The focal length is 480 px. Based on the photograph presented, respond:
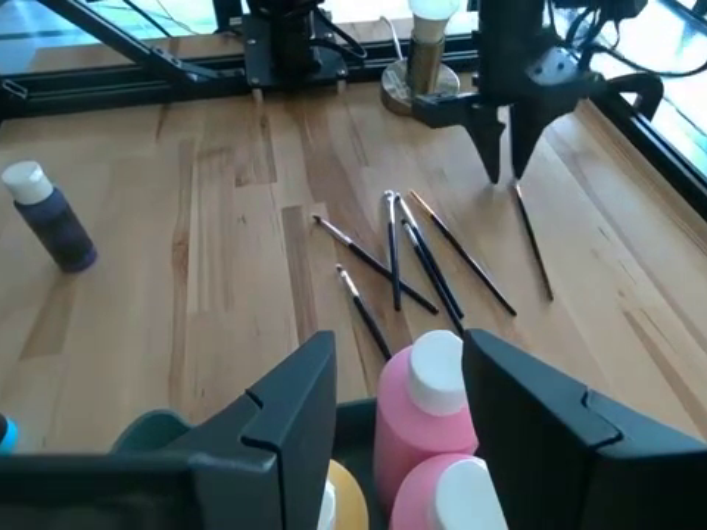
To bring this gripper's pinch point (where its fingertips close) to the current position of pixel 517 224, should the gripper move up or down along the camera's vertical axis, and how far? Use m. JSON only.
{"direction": "up", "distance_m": 0.057}

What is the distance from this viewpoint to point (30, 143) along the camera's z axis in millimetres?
547

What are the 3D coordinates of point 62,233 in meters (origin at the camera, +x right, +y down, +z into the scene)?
(-0.239, -0.026, 0.395)

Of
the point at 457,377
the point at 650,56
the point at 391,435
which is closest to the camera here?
the point at 457,377

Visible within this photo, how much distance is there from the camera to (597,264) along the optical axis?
0.42 metres

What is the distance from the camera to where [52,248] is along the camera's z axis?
40.2 cm

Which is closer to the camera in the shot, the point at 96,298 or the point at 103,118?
the point at 96,298

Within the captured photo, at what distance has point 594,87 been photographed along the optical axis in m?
0.39

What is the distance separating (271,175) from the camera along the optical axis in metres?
0.51

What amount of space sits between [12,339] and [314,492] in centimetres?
40.0

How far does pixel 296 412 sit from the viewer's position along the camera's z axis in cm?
6.6

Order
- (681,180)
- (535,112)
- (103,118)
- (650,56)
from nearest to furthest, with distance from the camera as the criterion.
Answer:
(535,112) → (681,180) → (103,118) → (650,56)

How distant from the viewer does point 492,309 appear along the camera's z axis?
1.287 ft

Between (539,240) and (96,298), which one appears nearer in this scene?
(96,298)

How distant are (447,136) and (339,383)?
329 millimetres

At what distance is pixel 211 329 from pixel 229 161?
21.6 centimetres

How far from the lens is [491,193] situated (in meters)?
0.48

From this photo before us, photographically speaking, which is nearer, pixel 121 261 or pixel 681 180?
pixel 121 261

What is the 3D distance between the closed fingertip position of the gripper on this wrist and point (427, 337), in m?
0.08

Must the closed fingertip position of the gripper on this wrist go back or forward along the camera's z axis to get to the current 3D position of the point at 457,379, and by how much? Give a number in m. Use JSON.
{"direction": "forward", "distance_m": 0.064}

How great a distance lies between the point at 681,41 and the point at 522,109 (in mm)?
2786

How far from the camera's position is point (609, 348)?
367 millimetres

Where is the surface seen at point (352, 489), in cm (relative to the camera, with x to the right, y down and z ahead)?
(0.0, 8.0, 17.0)

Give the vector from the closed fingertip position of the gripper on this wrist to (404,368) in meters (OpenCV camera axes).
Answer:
(0.009, 0.025, 0.091)

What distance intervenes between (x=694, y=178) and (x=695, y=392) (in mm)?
239

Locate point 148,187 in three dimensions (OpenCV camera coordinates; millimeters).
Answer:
(-212, -80, 495)

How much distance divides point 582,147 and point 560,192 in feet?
0.29
